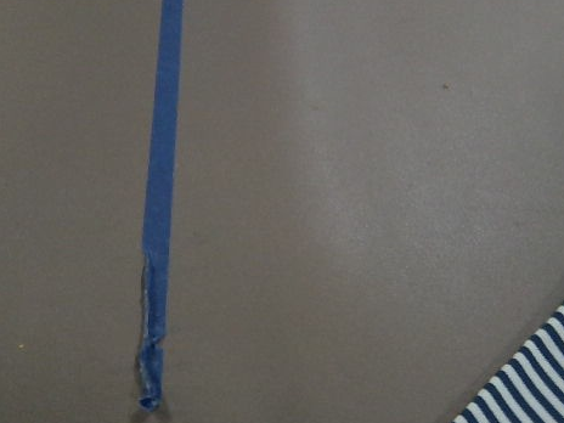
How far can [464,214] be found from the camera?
0.221 metres

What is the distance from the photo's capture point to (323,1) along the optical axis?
0.277 meters

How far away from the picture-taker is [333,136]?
0.772ft

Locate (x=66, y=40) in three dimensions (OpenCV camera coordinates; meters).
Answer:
(-0.095, -0.075, 0.252)

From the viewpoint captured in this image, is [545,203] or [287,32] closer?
[545,203]

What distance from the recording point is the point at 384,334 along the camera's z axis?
19.2 centimetres

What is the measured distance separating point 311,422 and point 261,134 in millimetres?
115

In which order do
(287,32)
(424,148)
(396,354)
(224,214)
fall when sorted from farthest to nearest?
(287,32), (424,148), (224,214), (396,354)

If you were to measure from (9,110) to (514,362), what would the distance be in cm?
21.4

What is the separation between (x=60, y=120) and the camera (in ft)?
0.751

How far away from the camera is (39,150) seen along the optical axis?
0.221 m

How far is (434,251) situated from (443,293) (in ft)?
0.056

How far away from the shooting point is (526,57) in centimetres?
26.9

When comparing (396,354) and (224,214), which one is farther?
(224,214)

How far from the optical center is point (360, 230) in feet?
0.699

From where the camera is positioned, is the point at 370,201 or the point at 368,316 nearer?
the point at 368,316

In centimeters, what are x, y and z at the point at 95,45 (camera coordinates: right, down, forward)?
(-8.2, -7.3, 25.1)

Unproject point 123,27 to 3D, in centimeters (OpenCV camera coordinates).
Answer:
(-7.2, -8.3, 25.8)

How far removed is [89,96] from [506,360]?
0.190m

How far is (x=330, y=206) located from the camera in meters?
0.217

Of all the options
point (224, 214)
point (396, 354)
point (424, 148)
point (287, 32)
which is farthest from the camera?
point (287, 32)

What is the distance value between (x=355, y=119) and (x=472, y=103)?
5.3 centimetres

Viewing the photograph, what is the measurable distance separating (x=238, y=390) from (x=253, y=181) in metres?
0.081
